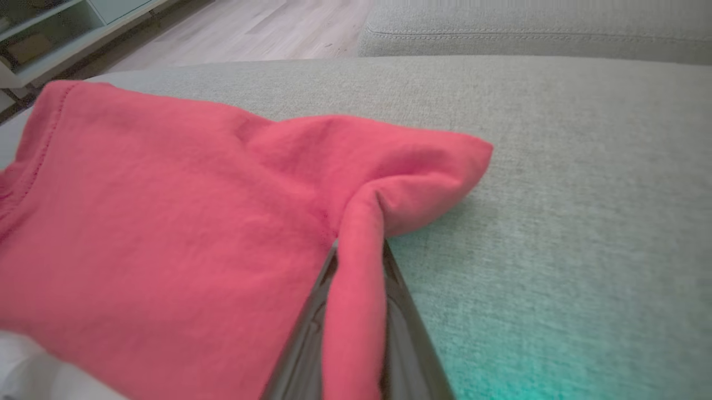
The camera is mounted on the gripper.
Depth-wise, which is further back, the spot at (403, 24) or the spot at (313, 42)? The spot at (313, 42).
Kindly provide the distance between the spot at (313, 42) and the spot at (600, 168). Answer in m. approx 1.391 metres
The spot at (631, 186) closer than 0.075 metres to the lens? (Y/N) N
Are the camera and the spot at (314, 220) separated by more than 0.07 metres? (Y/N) Y
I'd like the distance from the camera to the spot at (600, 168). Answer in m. The depth is 0.116 metres.
